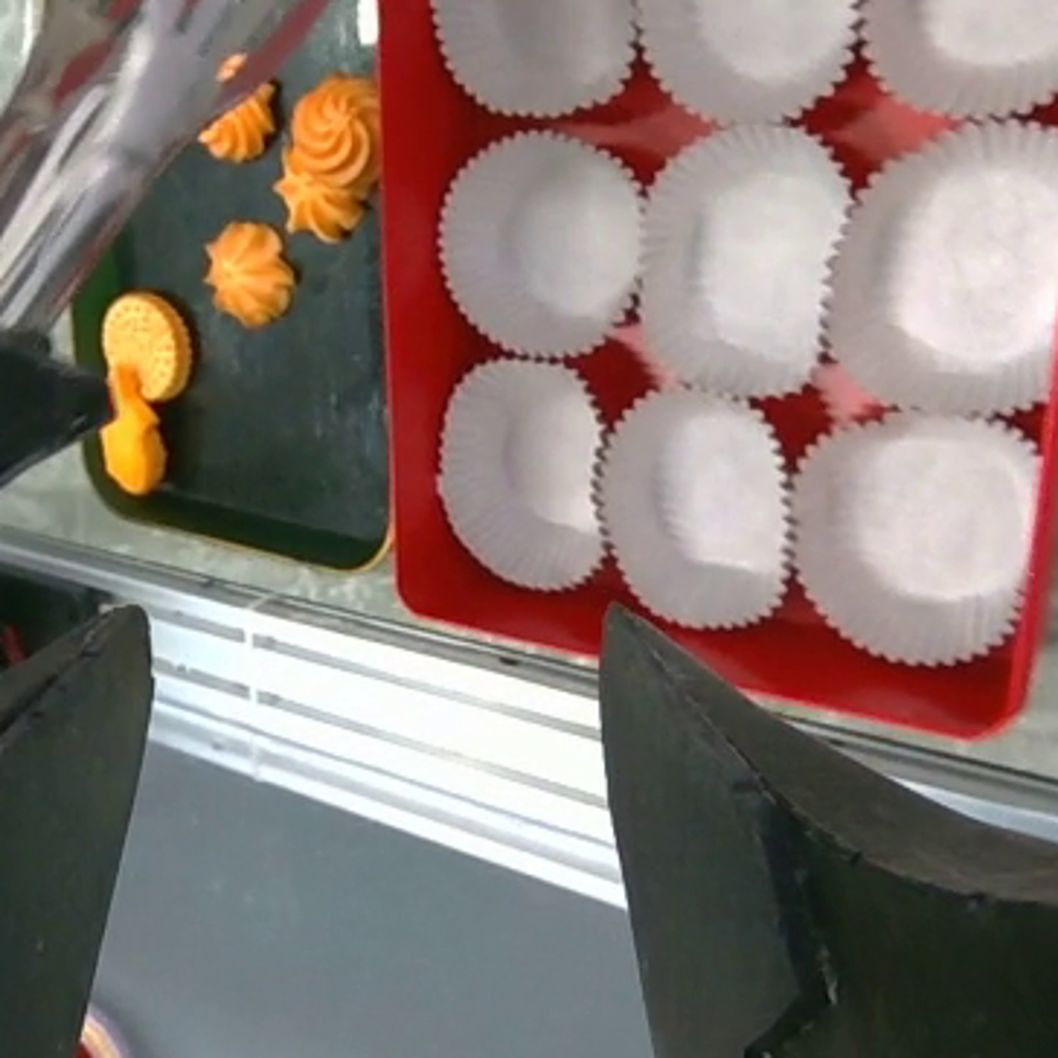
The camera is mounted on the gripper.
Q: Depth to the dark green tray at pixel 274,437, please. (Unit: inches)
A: Around 19.5 in.
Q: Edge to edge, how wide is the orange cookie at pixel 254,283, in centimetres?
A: Around 3.8 cm.
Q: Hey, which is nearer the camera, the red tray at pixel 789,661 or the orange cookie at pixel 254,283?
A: The red tray.
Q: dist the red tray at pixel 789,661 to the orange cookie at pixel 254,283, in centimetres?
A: Around 25.4 cm.
